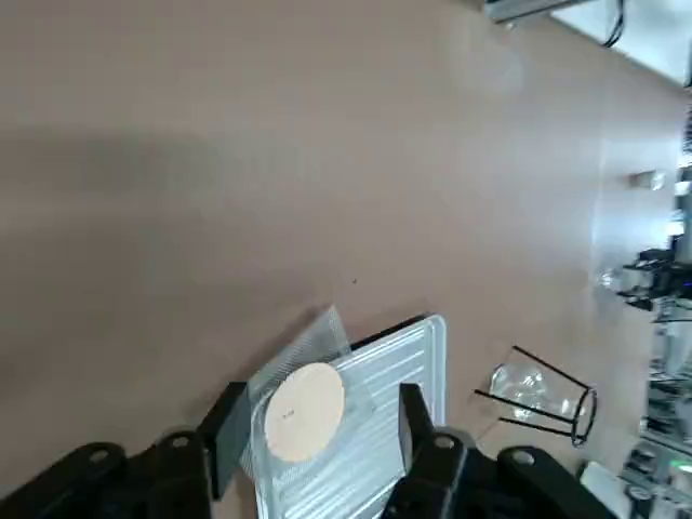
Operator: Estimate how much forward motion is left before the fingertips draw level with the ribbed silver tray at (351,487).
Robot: In the gripper's forward direction, the gap from the tips to the ribbed silver tray at (351,487) measures 24.1 cm.
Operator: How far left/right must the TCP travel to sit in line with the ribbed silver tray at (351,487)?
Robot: The horizontal offset in the image from the tool tip to the ribbed silver tray at (351,487) is 0.8 cm right.
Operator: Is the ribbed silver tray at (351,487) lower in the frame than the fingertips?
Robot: Yes.
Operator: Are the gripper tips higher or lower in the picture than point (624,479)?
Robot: The gripper tips are higher in the picture.
